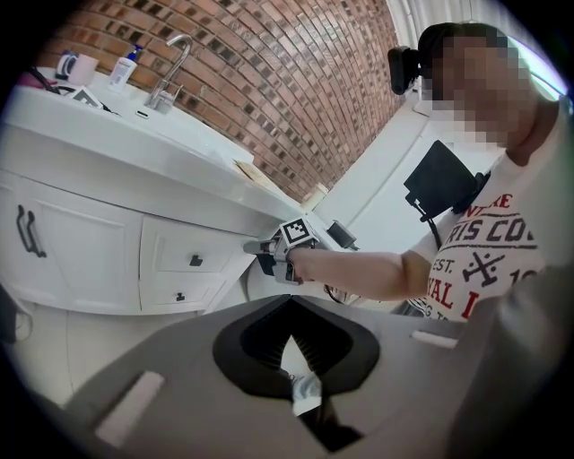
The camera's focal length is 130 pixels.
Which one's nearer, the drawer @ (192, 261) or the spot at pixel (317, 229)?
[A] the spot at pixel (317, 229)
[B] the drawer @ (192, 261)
B
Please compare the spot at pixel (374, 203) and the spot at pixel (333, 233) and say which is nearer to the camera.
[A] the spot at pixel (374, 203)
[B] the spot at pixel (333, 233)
B
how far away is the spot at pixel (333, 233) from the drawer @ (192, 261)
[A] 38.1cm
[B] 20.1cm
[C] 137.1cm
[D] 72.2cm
D
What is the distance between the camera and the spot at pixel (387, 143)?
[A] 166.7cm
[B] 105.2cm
B
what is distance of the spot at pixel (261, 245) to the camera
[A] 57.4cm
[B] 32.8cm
B
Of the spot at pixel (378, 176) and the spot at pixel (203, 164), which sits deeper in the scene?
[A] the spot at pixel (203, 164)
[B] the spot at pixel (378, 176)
B
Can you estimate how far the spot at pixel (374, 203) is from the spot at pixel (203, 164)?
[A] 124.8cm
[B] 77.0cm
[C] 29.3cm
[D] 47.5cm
A
